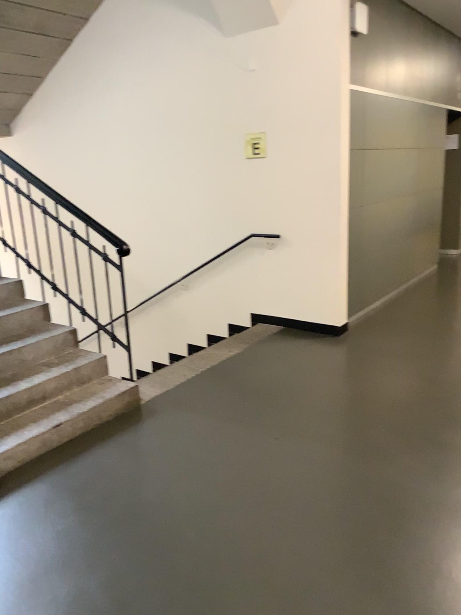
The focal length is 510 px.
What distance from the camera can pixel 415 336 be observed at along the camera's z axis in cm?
438

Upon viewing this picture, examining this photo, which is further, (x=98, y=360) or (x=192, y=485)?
(x=98, y=360)

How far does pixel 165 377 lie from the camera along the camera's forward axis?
378 cm

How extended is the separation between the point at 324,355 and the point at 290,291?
2.82 feet

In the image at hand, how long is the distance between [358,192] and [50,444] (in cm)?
352

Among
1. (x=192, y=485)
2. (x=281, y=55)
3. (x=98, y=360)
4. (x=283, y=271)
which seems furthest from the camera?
(x=283, y=271)

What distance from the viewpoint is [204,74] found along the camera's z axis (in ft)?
15.6

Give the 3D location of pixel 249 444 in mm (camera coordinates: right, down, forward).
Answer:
(112, 795, 2824)

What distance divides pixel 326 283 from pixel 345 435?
1.87 m

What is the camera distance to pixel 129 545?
209 cm

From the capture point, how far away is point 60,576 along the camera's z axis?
76.6 inches

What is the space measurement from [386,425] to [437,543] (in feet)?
3.13

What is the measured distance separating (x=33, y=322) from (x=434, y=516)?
2.82 metres

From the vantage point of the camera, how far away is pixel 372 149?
4.97m

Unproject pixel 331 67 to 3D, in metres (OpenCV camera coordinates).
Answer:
(0.80, -1.83, 4.00)

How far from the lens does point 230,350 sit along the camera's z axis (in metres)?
4.27

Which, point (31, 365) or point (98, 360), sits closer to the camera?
point (31, 365)

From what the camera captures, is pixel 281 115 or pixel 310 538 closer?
pixel 310 538

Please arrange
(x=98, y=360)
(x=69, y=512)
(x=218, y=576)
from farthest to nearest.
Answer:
(x=98, y=360) > (x=69, y=512) > (x=218, y=576)

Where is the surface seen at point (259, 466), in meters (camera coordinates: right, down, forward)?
(0.15, 0.85, 2.61)

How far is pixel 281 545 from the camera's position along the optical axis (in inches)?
80.7

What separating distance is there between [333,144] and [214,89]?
4.36 ft

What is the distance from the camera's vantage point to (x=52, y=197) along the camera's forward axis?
3.41 m
